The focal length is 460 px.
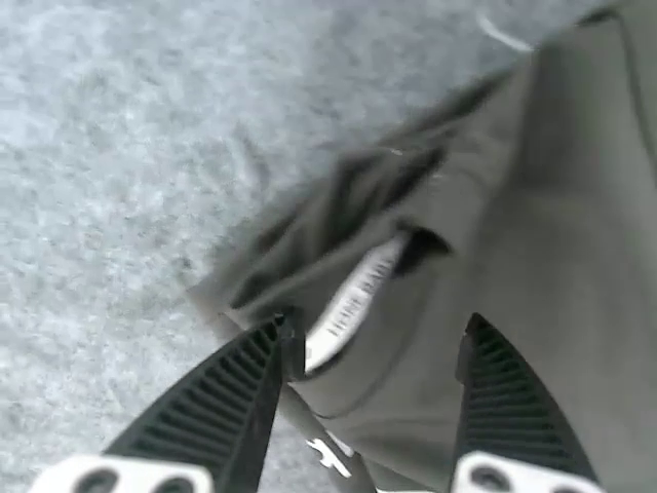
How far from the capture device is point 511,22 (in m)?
0.13

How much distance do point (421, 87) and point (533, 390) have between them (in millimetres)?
84

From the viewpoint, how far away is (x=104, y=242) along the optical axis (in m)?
0.15

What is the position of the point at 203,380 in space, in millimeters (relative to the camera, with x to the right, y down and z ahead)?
(-25, 29, 97)

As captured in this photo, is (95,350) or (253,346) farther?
(95,350)

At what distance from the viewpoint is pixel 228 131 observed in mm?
139

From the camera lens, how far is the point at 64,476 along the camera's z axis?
71mm

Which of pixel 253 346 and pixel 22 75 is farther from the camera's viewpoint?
pixel 22 75

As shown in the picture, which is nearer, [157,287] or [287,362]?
[287,362]

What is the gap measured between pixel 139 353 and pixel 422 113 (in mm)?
123

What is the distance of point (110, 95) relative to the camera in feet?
0.45

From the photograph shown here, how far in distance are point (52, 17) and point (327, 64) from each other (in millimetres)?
79

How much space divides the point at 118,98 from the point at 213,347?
0.09 m

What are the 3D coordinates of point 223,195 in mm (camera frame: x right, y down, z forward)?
(-31, -14, 145)

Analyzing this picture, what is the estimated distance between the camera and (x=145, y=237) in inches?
5.92

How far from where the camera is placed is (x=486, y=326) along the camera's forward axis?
12.0 centimetres

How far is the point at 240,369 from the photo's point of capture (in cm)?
10.3

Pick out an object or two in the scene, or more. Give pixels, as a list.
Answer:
- dark shirt [554,205]
